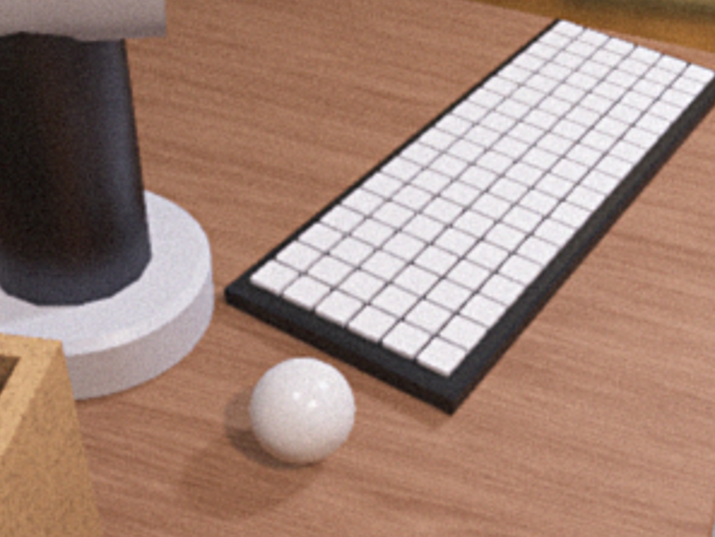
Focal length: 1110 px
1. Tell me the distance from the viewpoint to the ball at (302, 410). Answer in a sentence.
The z-distance from the camera to the ball at (302, 410) is 17.5 inches.
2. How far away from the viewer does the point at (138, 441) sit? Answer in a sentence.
As far as I can tell, the point at (138, 441) is 18.9 inches from the camera.
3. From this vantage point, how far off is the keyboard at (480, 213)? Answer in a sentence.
Relative to the camera, the keyboard at (480, 213) sits at a depth of 23.1 inches.
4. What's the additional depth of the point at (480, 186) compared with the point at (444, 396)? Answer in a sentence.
The depth of the point at (480, 186) exceeds that of the point at (444, 396) by 4.6 inches.
